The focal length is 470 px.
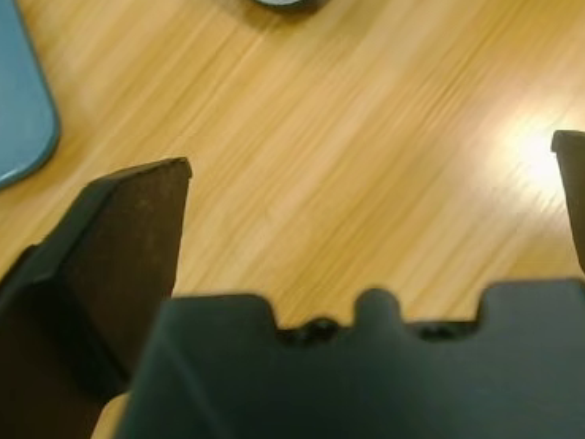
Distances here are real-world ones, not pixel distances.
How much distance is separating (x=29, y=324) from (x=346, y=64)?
0.893 feet

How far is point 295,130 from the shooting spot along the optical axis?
0.314 metres

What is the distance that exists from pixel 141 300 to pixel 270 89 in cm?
24.3

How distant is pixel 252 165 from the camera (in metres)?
0.318

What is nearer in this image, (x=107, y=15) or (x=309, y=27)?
(x=309, y=27)

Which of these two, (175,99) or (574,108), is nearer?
(574,108)

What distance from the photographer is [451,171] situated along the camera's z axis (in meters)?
0.289

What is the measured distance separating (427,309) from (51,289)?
242 millimetres

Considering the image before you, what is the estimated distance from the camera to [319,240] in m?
0.304

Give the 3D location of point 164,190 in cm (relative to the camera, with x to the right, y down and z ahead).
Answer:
(-2.9, -0.7, 11.3)

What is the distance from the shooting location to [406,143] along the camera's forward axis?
29.7 cm

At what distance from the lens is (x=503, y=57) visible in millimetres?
289

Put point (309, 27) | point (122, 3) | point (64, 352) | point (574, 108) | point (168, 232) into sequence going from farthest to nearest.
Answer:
point (122, 3) > point (309, 27) > point (574, 108) > point (168, 232) > point (64, 352)

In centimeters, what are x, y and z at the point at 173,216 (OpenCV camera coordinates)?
(-2.7, -0.1, 11.7)

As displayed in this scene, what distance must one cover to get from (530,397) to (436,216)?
0.254m

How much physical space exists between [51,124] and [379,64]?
22.2 centimetres

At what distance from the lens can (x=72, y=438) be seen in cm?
8.7

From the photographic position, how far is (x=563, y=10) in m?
0.283

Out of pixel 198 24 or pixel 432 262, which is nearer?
pixel 432 262

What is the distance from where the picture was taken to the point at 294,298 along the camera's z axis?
0.996ft

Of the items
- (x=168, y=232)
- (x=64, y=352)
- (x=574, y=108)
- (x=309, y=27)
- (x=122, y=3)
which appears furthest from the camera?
(x=122, y=3)

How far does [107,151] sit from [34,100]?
65 millimetres

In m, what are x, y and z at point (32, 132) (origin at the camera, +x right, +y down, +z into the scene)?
(-0.174, -0.060, 0.351)
